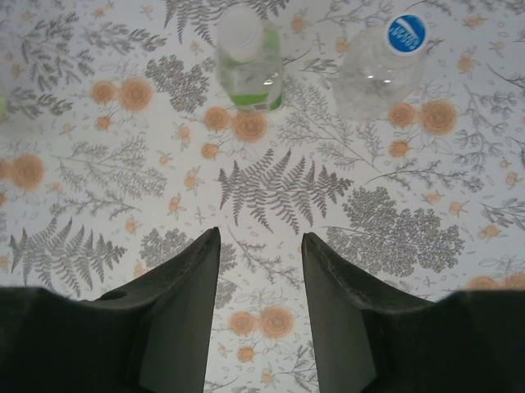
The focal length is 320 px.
On a slide of this picture viewed from its printed side, which way from the pale cap at (239,28) is the blue cap at (406,33), left or right?
1: left
2: right
2
If I nudge the pale cap at (239,28) closer to the blue cap at (406,33), which way does it travel in the photo, right or left?
1: right
2: left
1
